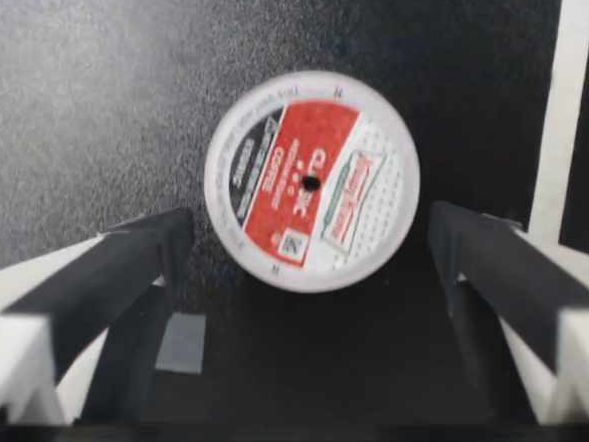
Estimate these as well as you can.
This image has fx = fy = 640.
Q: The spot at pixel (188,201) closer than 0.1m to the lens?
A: Nope.
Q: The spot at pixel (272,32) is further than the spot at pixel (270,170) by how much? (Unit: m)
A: 0.030
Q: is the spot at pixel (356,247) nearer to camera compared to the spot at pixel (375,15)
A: Yep.
